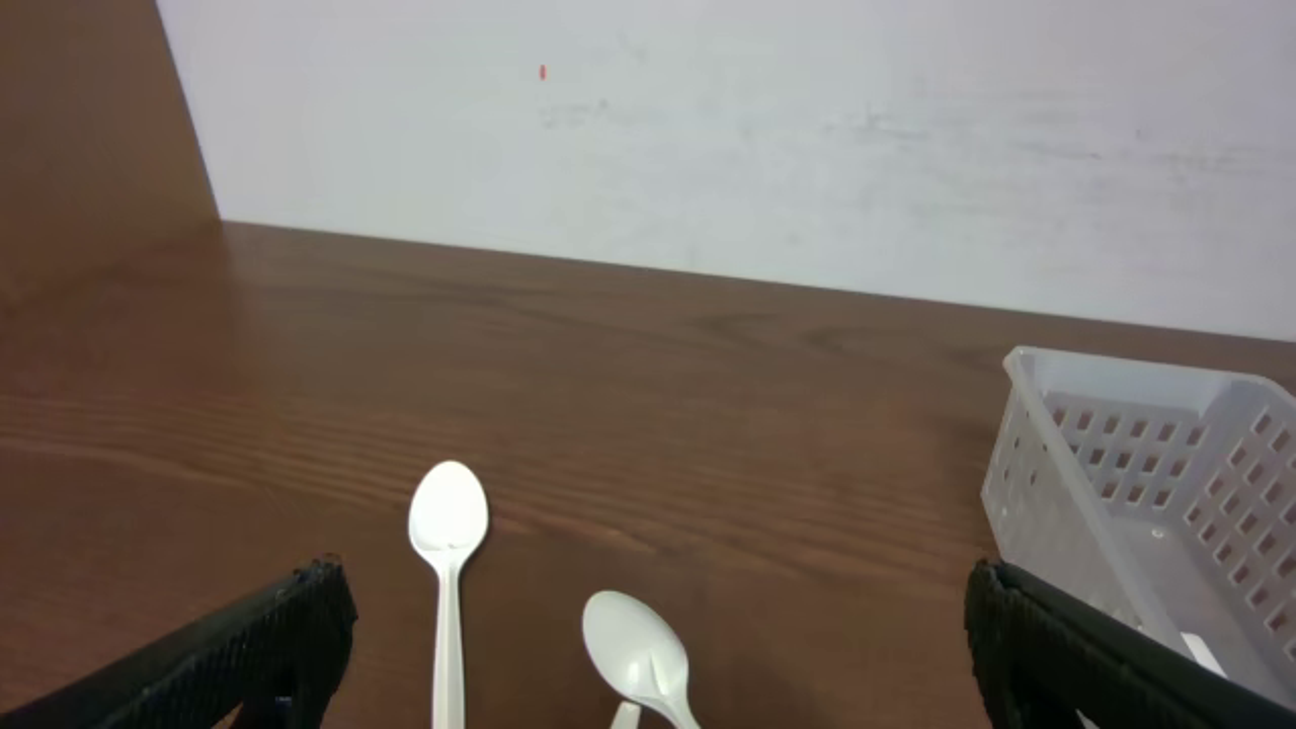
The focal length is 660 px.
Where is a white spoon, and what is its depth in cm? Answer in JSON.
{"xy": [632, 644], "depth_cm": 27.3}
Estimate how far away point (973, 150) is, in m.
0.51
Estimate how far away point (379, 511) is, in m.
0.33
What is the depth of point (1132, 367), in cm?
31.8
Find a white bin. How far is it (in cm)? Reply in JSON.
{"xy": [1141, 487], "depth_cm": 34.5}
